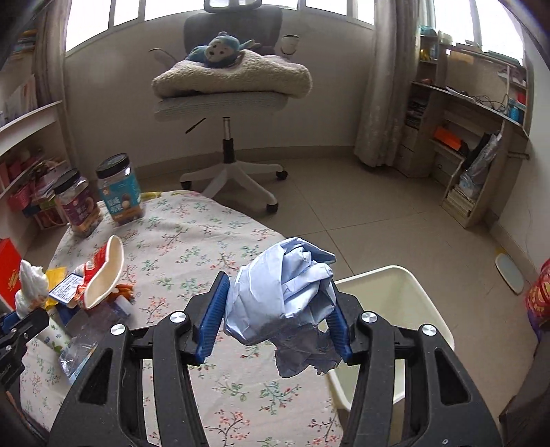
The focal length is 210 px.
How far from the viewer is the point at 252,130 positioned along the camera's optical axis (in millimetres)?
1267

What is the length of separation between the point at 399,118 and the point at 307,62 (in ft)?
2.312

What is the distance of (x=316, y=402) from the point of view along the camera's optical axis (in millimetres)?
188

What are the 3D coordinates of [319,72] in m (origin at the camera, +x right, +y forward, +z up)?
(0.287, 1.096, 0.987)

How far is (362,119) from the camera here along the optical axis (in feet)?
3.990

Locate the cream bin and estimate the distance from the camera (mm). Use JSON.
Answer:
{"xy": [406, 299], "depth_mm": 342}

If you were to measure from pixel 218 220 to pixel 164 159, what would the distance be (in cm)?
101.0

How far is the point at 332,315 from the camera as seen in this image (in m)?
0.087

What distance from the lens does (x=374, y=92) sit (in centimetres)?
102.5

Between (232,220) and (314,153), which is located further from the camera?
(314,153)

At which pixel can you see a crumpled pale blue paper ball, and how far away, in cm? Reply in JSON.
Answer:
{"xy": [282, 299], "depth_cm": 7.7}

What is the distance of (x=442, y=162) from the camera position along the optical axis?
1.257 meters

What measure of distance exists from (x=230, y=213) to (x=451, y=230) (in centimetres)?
112.8

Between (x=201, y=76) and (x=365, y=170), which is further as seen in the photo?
(x=365, y=170)

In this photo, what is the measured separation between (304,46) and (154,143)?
3.704ft

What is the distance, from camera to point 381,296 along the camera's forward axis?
377 millimetres

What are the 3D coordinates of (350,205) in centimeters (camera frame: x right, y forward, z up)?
(37.3, 100.1, 9.5)

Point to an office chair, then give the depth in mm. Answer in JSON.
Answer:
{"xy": [230, 100], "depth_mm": 575}

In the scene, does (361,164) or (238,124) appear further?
(361,164)

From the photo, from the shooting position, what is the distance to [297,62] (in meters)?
1.031
